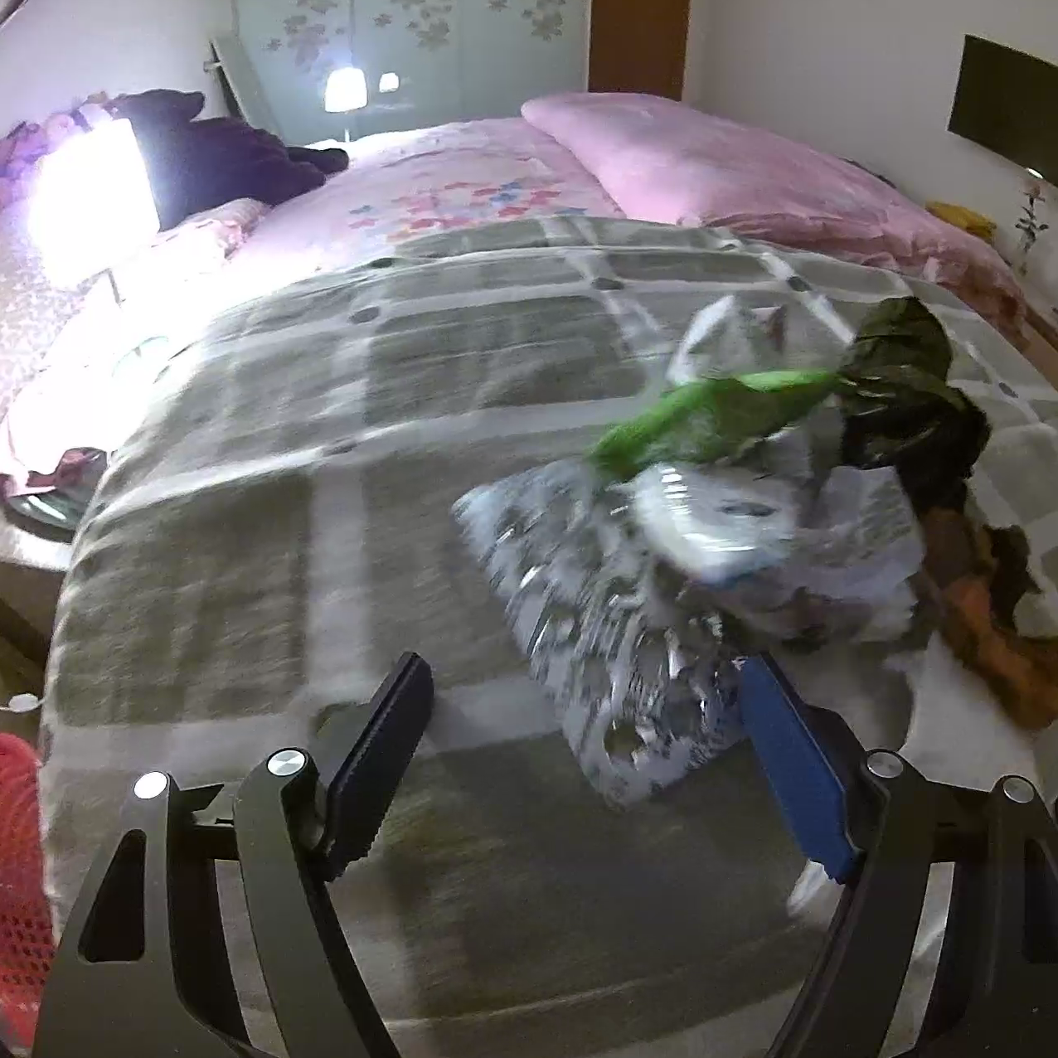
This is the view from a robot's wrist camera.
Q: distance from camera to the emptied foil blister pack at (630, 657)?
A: 11.2 cm
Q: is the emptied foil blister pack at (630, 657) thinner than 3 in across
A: yes
